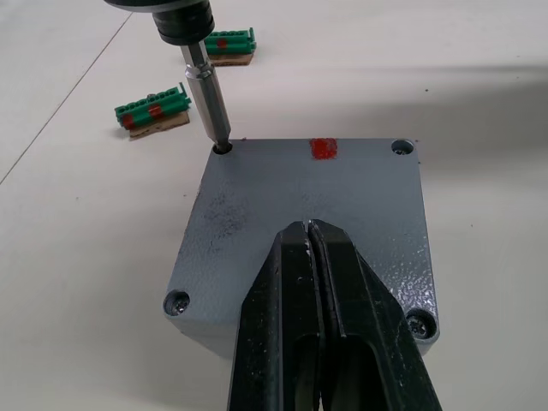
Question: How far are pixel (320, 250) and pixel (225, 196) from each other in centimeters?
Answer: 4.5

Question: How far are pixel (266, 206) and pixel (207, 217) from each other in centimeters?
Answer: 2.0

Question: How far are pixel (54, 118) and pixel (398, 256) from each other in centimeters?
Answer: 26.8

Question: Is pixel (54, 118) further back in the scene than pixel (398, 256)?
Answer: yes

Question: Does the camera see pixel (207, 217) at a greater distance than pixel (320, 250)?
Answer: yes

